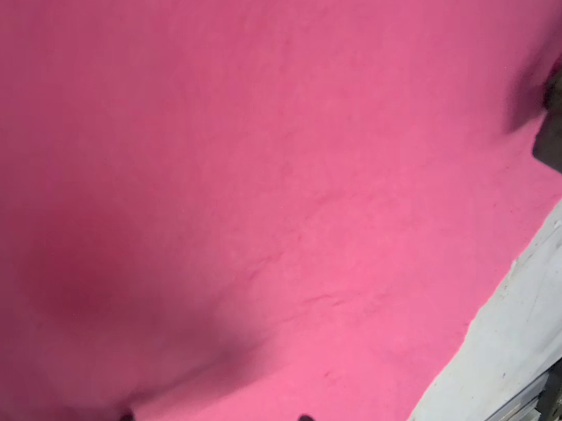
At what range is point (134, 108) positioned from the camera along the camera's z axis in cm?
6.0

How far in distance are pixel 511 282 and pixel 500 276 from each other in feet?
0.058

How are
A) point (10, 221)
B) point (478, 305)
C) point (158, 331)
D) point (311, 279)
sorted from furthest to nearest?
point (478, 305) → point (311, 279) → point (158, 331) → point (10, 221)

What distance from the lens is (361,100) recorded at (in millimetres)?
88

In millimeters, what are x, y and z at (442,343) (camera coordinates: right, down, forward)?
(72, 58, 173)

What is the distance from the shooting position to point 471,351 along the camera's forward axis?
0.198 meters

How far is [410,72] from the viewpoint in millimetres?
94

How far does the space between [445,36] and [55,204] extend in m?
0.096

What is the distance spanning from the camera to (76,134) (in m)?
0.056

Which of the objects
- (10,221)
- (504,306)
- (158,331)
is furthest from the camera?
(504,306)

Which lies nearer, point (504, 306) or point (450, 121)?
point (450, 121)

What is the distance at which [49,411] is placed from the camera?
0.224ft

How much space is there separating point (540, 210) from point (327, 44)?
145 millimetres

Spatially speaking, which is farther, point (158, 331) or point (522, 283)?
point (522, 283)

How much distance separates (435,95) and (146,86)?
76 millimetres

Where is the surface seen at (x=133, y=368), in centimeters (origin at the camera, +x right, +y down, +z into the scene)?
(-3.6, 3.6, 7.8)

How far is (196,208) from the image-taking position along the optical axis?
0.241 ft

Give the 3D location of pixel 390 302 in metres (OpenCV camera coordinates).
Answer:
(0.037, 0.031, 0.130)

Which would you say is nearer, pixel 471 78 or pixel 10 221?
pixel 10 221

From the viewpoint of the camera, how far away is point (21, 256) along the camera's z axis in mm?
56

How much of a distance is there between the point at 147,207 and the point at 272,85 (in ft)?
0.112

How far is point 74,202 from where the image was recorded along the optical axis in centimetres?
5.9
